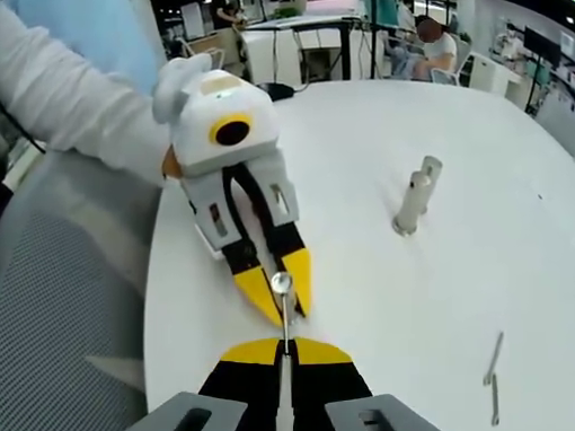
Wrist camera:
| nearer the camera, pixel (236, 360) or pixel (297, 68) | Pixel (236, 360) |
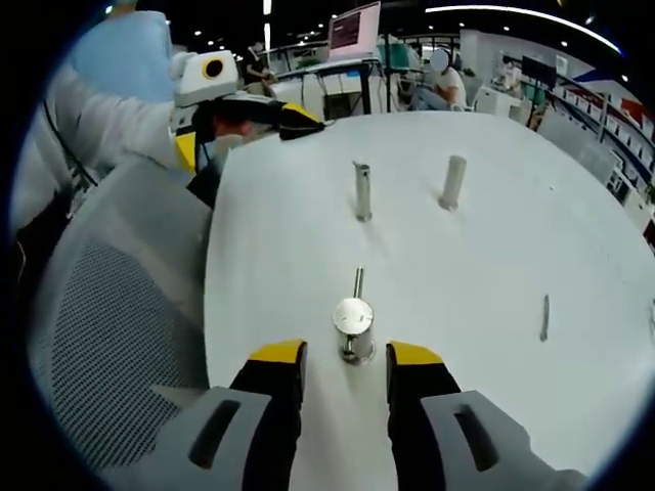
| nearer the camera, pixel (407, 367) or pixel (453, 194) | Pixel (407, 367) |
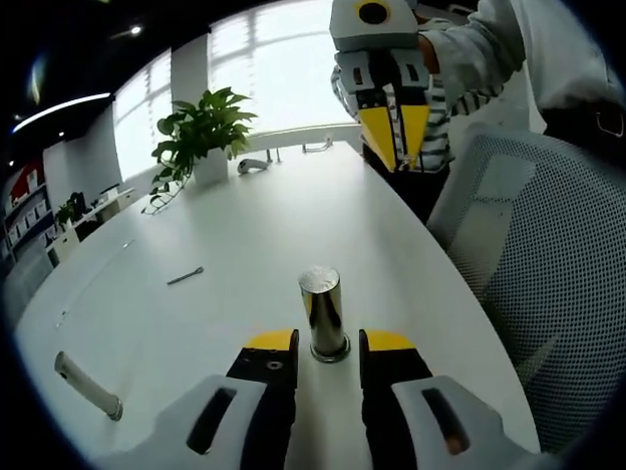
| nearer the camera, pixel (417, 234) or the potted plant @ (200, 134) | Pixel (417, 234) |
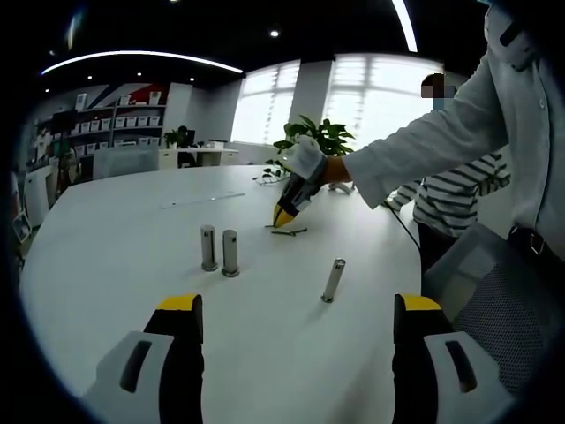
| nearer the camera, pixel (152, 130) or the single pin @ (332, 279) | The single pin @ (332, 279) |
